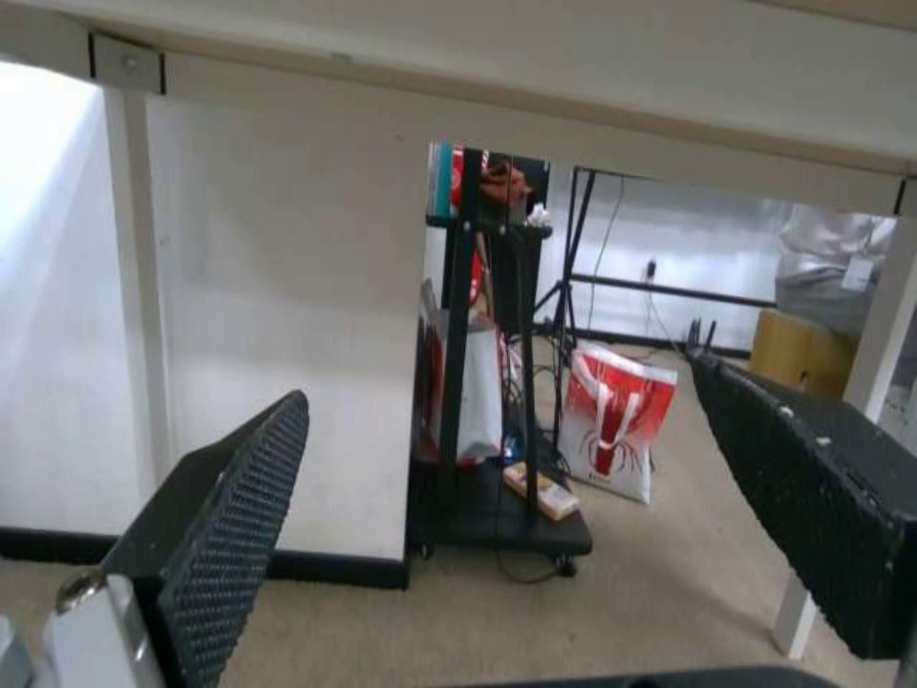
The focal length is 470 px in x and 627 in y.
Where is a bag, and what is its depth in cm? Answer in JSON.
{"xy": [619, 397], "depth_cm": 133.1}
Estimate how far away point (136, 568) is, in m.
0.07
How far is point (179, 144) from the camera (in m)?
0.74
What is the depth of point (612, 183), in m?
2.79
